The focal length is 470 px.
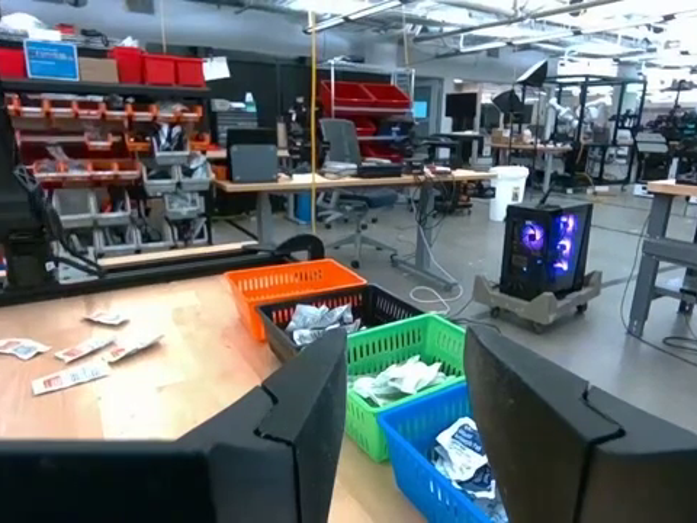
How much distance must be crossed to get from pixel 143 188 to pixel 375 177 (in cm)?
114.3

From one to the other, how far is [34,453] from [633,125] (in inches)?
216.34

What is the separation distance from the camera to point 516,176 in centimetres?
383.7

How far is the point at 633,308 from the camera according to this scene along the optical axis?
87.82 inches

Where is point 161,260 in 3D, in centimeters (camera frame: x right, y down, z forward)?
(-30.7, -0.1, 78.2)

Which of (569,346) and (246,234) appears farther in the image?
(246,234)

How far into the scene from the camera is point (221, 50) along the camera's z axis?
4386mm

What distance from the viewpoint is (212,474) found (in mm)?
35

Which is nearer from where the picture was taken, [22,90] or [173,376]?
[173,376]

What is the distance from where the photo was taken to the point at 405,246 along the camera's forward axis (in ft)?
11.25

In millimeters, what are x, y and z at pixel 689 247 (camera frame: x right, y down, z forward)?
(1448, -59, 1951)

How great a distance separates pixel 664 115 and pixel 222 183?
453.4 centimetres

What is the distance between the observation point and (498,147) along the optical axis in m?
4.75

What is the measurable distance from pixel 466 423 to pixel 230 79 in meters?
4.28

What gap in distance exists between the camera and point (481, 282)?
2.49 metres

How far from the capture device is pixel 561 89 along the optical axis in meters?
4.78

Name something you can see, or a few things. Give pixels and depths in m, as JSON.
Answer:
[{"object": "bins", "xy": [401, 422], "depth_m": 0.322}]

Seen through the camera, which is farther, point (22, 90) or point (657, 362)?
point (657, 362)
